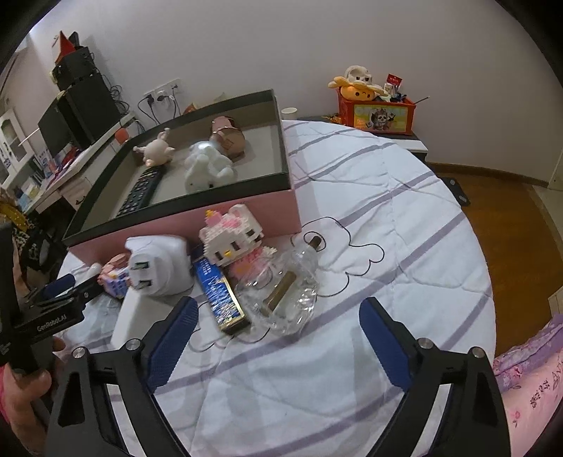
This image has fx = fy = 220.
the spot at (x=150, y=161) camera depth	26 cm
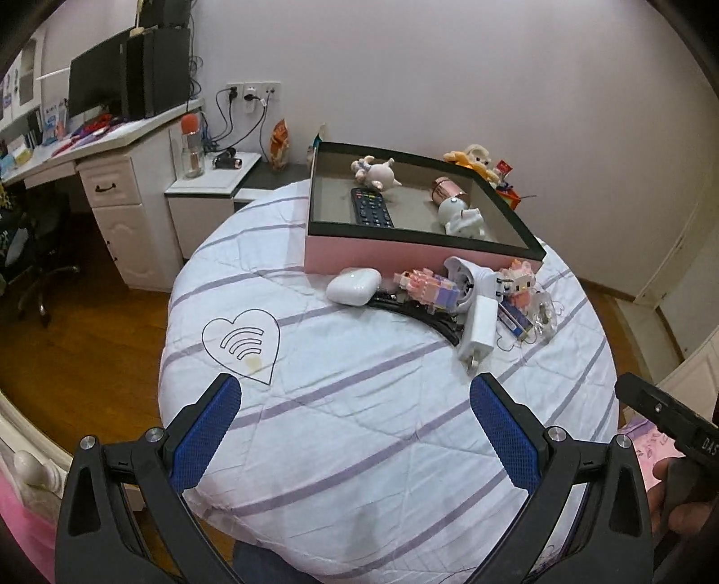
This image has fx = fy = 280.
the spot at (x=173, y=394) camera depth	17 cm
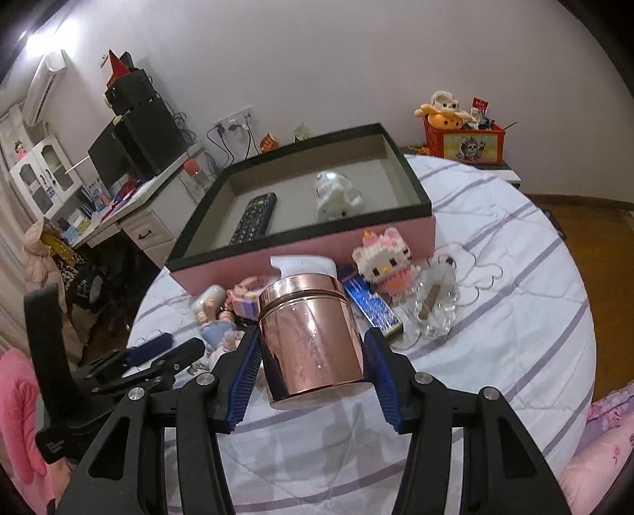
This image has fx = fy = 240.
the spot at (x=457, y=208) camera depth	23 cm
